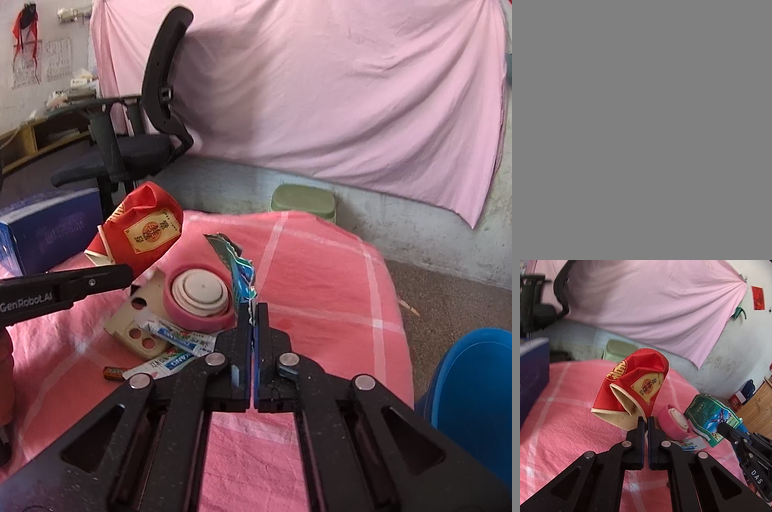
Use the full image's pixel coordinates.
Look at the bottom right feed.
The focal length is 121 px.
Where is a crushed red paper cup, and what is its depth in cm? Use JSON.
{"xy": [632, 386], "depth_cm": 11.2}
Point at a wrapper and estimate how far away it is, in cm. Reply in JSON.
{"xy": [712, 416], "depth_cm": 15.6}
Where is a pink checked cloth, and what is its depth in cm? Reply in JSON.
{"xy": [555, 433], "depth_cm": 9.5}
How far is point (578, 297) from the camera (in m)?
0.568
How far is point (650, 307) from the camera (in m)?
0.726
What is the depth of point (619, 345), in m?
0.804
